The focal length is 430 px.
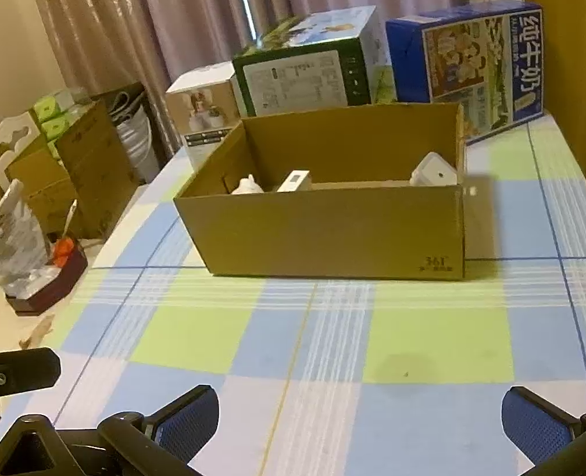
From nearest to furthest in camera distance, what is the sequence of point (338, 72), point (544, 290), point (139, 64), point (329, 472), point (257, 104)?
point (329, 472) → point (544, 290) → point (338, 72) → point (257, 104) → point (139, 64)

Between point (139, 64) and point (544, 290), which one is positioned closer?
point (544, 290)

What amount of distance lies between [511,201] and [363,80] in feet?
0.923

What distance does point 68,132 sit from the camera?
130.4 cm

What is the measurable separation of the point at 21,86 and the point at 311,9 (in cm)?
144.9

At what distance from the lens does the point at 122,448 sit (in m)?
0.074

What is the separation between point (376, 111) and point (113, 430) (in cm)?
57.9

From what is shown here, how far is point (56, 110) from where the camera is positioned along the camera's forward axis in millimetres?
1454

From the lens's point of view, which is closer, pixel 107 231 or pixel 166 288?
pixel 166 288

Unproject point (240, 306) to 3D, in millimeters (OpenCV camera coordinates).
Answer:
(-66, 84, 542)

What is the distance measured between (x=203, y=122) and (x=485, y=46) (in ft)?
1.649

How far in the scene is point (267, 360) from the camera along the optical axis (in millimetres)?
461

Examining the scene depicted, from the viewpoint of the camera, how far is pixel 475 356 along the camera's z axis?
15.37 inches

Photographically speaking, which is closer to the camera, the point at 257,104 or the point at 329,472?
the point at 329,472

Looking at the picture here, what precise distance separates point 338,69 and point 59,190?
3.612ft

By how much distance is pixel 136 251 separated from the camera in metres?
0.709

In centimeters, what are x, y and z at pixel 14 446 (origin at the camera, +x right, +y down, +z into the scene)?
(-5.8, 3.8, 6.7)

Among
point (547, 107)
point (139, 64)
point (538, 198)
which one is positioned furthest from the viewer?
point (139, 64)

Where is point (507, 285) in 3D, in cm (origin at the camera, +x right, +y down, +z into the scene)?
(24.2, 5.1, 45.0)

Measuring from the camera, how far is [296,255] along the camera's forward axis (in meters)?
0.524

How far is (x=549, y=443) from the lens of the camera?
0.082 m

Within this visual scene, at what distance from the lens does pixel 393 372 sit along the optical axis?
15.92 inches

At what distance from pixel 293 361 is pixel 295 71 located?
1.401 ft
